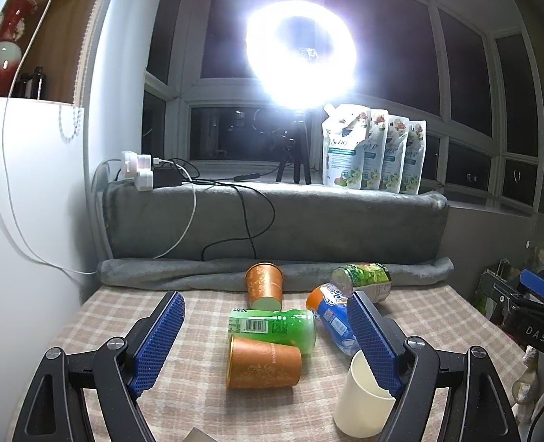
Query: Given 60 centimeters, is the spot at 338,307 nearer the camera than that?
Result: Yep
Query: What depth would a depth sensor at the camera report for the spot at 81,111? Report lengths in centimeters.
Result: 36.3 centimeters
Query: Can you tell how far the spot at 94,184 is from the camera? Report lengths in centimeters.
Result: 44.0 centimeters
Query: Between the spot at 94,184 and the spot at 81,111, what's the distance? Report lengths in centimeters.
Result: 17.4 centimeters
Query: How far is the spot at 81,233 from me, looking through this camera? Report lengths in centimeters.
Result: 41.7 centimeters
Query: i need the depth for the spot at 406,125
Report lengths in centimeters.
Result: 56.1 centimeters
Query: How far apart, point to point, are the spot at 406,125 and the spot at 338,307? Report lengths in centimeters.
Result: 53.0 centimeters
Query: From this vantage point, how far off is the spot at 444,247? Report lengths in centimeters.
Result: 53.8 centimeters
